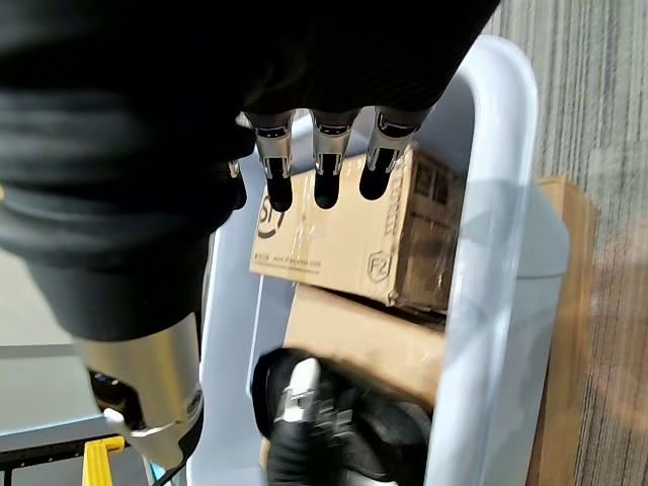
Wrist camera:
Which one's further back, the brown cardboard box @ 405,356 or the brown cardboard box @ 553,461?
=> Of the brown cardboard box @ 405,356 and the brown cardboard box @ 553,461, the one farther from the camera is the brown cardboard box @ 553,461.
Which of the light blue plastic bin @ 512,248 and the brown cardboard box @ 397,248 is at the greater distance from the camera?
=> In this photo, of the light blue plastic bin @ 512,248 and the brown cardboard box @ 397,248, the more distant one is the brown cardboard box.
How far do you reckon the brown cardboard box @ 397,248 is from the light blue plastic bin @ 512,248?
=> The direct distance between the brown cardboard box @ 397,248 and the light blue plastic bin @ 512,248 works out to 4.0 inches.
